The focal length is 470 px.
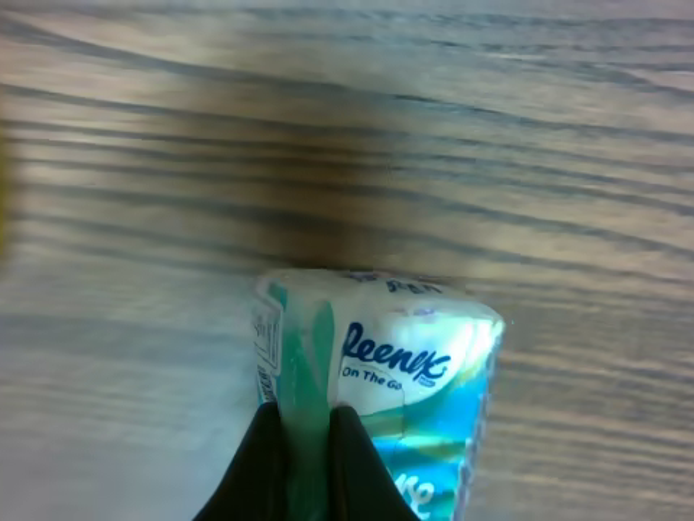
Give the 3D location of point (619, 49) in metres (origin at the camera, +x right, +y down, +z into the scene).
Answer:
(0.061, -0.047, 0.107)

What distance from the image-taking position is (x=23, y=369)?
0.123 m

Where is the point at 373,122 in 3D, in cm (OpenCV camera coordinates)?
(0.6, -3.2, 10.9)

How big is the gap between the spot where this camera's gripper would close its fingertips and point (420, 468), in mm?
24

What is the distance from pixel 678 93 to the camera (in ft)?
0.361

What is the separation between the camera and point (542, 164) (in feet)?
0.372

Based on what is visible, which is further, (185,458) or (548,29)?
(185,458)

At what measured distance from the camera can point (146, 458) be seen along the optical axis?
0.433 ft

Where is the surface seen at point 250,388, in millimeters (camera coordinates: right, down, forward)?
(-26, 35, 127)

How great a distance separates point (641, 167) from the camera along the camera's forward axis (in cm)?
11.4

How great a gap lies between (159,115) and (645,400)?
147 mm

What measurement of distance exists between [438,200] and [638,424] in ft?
0.284

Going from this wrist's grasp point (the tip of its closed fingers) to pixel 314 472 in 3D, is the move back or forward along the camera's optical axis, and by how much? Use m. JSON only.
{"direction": "back", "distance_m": 0.017}

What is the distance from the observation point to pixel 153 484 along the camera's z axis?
0.134 m

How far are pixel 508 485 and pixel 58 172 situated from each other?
148 mm

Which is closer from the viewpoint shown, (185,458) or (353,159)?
(353,159)

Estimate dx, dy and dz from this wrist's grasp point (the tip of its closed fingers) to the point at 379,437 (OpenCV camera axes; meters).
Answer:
(0.012, 0.002, 0.001)

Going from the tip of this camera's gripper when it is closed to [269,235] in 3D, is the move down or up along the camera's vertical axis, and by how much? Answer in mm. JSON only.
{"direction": "up", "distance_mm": 41}

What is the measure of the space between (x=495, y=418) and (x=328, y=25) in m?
0.110

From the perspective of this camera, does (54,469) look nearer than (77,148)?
No

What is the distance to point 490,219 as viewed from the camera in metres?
0.117

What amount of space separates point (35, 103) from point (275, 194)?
60mm

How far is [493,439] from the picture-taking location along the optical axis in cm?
13.4

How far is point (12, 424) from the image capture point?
12.8 cm
